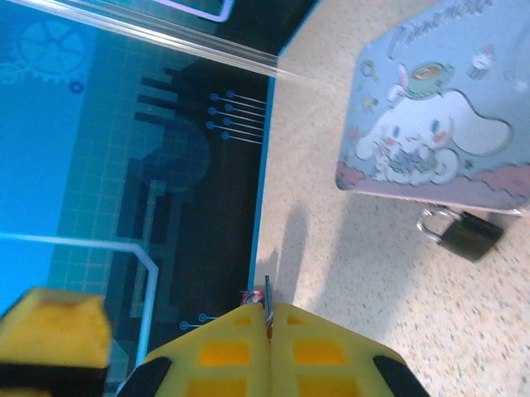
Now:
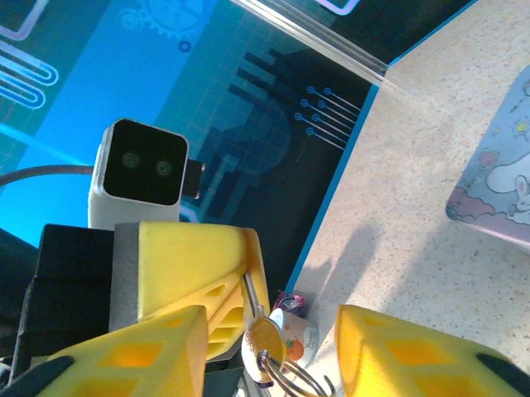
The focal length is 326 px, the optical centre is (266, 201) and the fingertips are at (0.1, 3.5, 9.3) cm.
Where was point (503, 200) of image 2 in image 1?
[368, 165]
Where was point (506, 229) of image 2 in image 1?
[376, 188]
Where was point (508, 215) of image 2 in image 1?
[373, 177]
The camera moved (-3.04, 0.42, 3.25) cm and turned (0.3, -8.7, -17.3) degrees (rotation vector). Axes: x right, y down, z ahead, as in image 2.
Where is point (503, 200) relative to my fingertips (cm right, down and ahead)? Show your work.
In image 1: (368, 165)
Lens distortion: small
With the camera's turn undone = (368, 165) rotated by (-0.3, 8.7, 17.3) degrees = (431, 206)
Shift in x = 431 - 503 = -72 px
Pixels from centre = 431 - 266 = 165 px
Depth = (focal length * move right - pixels from centre * move ahead) / shift = (326 * (-3.04) - 165 * 3.25) / (-72) = (-991.04 - 536.25) / (-72) = -1527.29 / (-72) = 21.2 cm
Right of the camera: about 15.7 cm
Down from the camera: about -0.1 cm
Offset = (right, down, depth) - fingertips = (15.7, -0.1, 21.2) - (0.1, 3.5, 9.3) = (15.6, -3.6, 11.9) cm
Would closing now pinch that exact spot? no
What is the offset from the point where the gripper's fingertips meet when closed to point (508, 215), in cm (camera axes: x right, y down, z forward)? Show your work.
In image 1: (373, 177)
Lens distortion: small
With the camera's turn undone = (373, 177) rotated by (-0.3, 8.7, 17.3) degrees = (433, 220)
Shift in x = 433 - 508 = -75 px
Pixels from centre = 433 - 266 = 167 px
Depth = (focal length * move right - pixels from centre * move ahead) / shift = (326 * (-3.04) - 167 * 3.25) / (-75) = (-991.04 - 542.75) / (-75) = -1533.79 / (-75) = 20.5 cm
Right of the camera: about 15.5 cm
Down from the camera: about 0.9 cm
Offset = (right, down, depth) - fingertips = (15.5, 0.9, 20.5) - (0.1, 3.5, 9.3) = (15.4, -2.6, 11.2) cm
Would closing now pinch that exact spot? no
